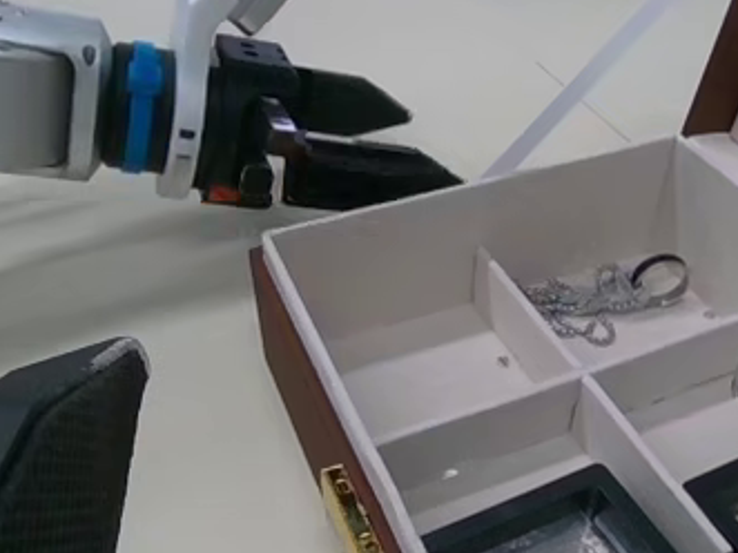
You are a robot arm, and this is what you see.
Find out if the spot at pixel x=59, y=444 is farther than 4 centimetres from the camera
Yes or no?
Yes

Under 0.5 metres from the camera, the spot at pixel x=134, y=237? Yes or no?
Yes

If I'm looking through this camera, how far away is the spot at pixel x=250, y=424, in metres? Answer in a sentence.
The spot at pixel x=250, y=424 sits 0.299 metres from the camera.

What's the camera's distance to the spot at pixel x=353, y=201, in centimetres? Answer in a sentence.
Along the camera's viewing axis, the spot at pixel x=353, y=201 is 34.5 centimetres out.

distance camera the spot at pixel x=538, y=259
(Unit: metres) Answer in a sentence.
The estimated depth of the spot at pixel x=538, y=259 from the camera is 0.322 metres.

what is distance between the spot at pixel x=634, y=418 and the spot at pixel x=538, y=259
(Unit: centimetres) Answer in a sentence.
Going straight from the spot at pixel x=634, y=418 to the spot at pixel x=538, y=259 covers 7.0 centimetres.

